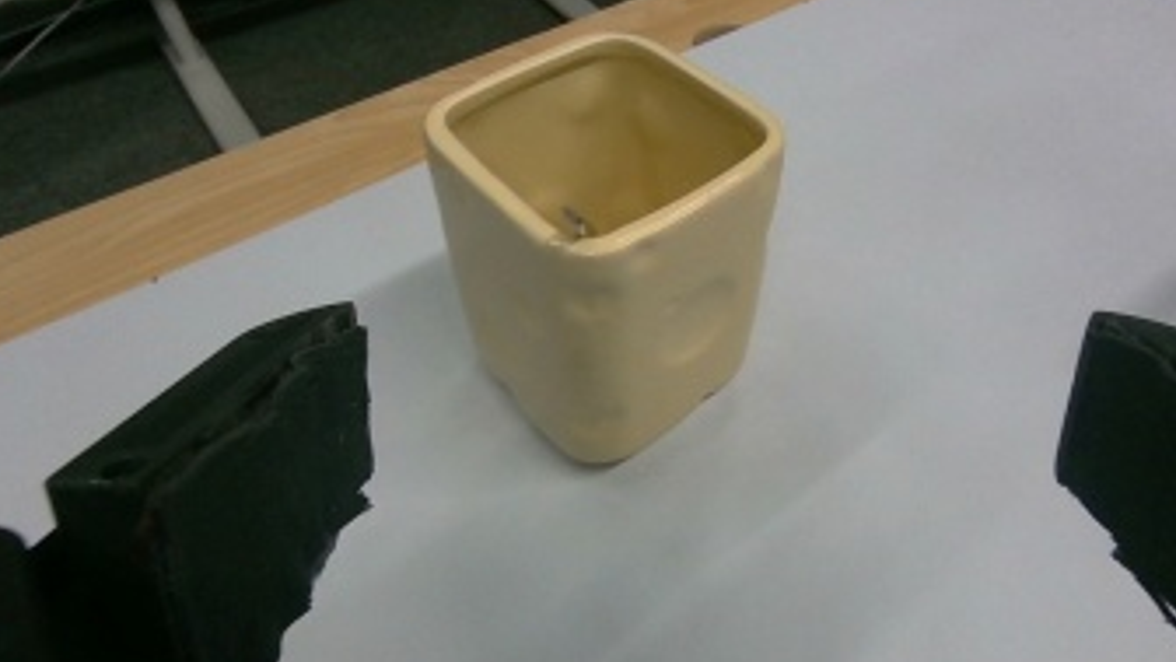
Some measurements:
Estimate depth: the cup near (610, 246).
0.181 m.
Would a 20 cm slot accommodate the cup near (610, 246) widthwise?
Yes.
